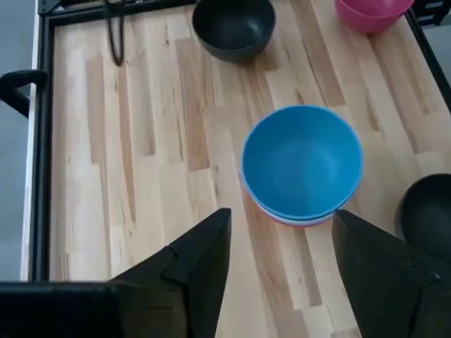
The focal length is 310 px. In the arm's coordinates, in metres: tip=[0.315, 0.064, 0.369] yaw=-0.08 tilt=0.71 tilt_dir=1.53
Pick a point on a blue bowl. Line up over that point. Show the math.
Blue bowl: pixel (302, 150)
Spot straight below the gripper: (275, 271)
Offset right in the image ≈ 0.041 m
Offset up in the image ≈ 0.163 m
Image right, in the arm's axes = (cos(yaw), sin(yaw)) = (cos(-0.08), sin(-0.08)) = (0.997, -0.080)
Image up, in the arm's axes = (-sin(yaw), cos(yaw)) = (0.080, 0.997)
Move = offset right × image right + offset up × image up = 0.041 × (0.997, -0.080) + 0.163 × (0.080, 0.997) = (0.054, 0.159) m
Target = tip + move = (0.315, 0.064) + (0.054, 0.159) = (0.369, 0.223) m
Distance to move = √(0.054² + 0.159²) = 0.168 m
Lined up already (within 0.02 m)? 0.168 ≥ 0.02, so no
